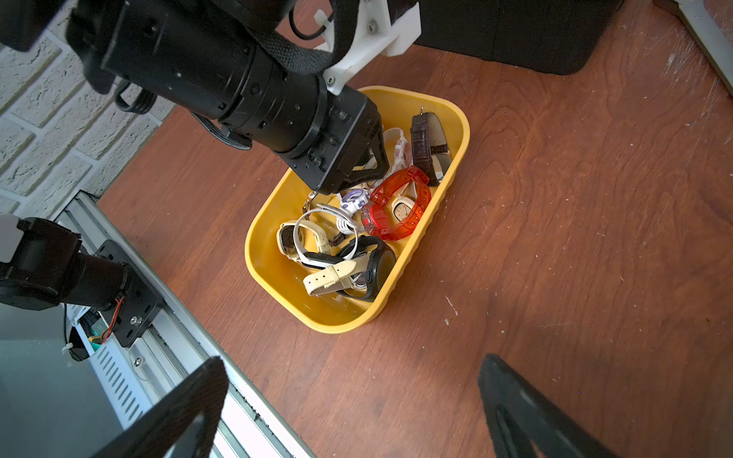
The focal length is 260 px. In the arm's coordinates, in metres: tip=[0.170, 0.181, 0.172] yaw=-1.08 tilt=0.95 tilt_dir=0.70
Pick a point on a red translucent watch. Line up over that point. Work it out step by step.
Red translucent watch: at (375, 218)
Where the gripper would land: (407, 365)
Gap right in the picture: about -0.020 m
Gap up in the picture: about 0.128 m
Picture right, in the arm's axes = (cos(yaw), sin(yaw)) = (cos(-1.08), sin(-1.08)) = (0.471, -0.882)
Picture up, in the arm's axes = (-sin(yaw), cos(yaw)) = (0.882, 0.471)
Move = gap right * picture right + gap up * picture up = -0.020 * (0.471, -0.882) + 0.128 * (0.882, 0.471) = (0.103, 0.078) m
Target = tip + move = (0.170, 0.181) + (0.103, 0.078) = (0.273, 0.259) m
Length of the move = sqrt(0.103^2 + 0.078^2) = 0.129 m
Lined up to begin with (within 0.02 m)? 0.129 >= 0.02, so no
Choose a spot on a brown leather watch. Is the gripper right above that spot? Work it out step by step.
Brown leather watch: at (426, 131)
Where the gripper would land: (407, 365)
Gap right in the picture: about 0.041 m
Gap up in the picture: about 0.197 m
Picture right, in the arm's axes = (cos(yaw), sin(yaw)) = (cos(-1.08), sin(-1.08)) = (0.471, -0.882)
Picture up, in the arm's axes = (-sin(yaw), cos(yaw)) = (0.882, 0.471)
Move = gap right * picture right + gap up * picture up = 0.041 * (0.471, -0.882) + 0.197 * (0.882, 0.471) = (0.193, 0.057) m
Target = tip + move = (0.170, 0.181) + (0.193, 0.057) = (0.363, 0.238) m
Length of the move = sqrt(0.193^2 + 0.057^2) = 0.201 m
Lined up (within 0.02 m)? 0.201 >= 0.02, so no
